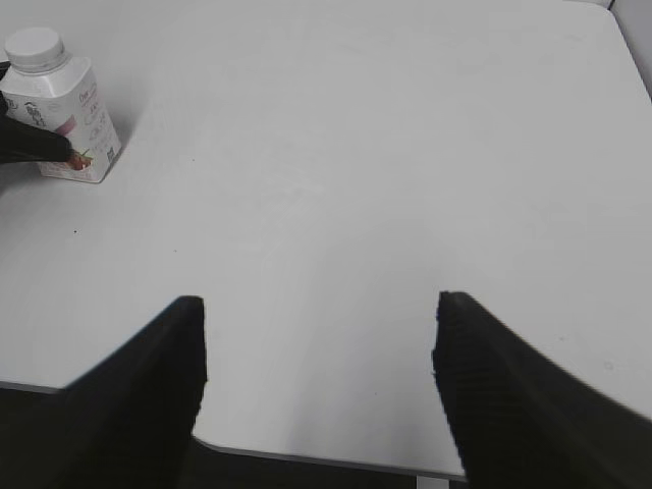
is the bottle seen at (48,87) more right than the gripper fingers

nope

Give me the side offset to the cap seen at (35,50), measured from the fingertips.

20.4 centimeters left

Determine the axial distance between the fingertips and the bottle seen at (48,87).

29.3 centimeters

